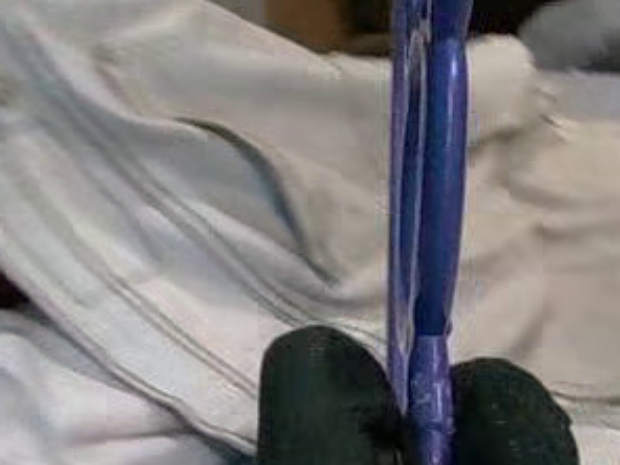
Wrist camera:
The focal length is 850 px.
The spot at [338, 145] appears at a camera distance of 0.413 metres.
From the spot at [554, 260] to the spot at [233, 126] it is 0.164 metres.
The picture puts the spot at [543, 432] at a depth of 0.074 metres.
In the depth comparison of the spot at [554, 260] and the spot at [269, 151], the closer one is the spot at [269, 151].
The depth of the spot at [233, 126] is 0.379 metres.
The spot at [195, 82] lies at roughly 0.374 metres from the camera.
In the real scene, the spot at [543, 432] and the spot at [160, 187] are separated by 0.281 metres, point to point.
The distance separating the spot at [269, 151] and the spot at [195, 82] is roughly 0.051 metres.
